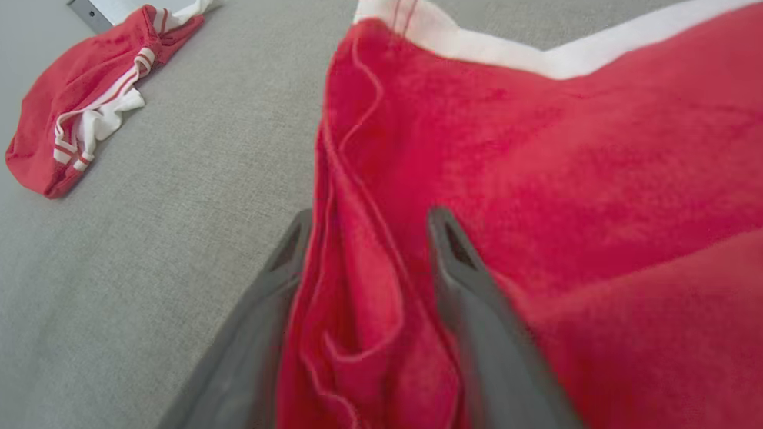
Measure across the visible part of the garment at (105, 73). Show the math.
Physical span ≈ 21.7 cm
Endpoints: (16, 177), (162, 8)
Apparent span = sqrt((162 - 16)^2 + (177 - 8)^2) = 223 px
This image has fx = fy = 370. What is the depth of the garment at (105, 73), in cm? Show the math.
Distance from the camera = focal length * physical span / apparent span = 370 * 21.7 / 223 = 36.0 cm
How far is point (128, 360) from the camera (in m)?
0.179
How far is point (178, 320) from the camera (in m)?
0.177
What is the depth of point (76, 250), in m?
0.250
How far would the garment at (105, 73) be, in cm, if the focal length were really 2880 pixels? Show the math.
Distance from the camera = focal length * physical span / apparent span = 2880 * 21.7 / 223 = 280.3 cm
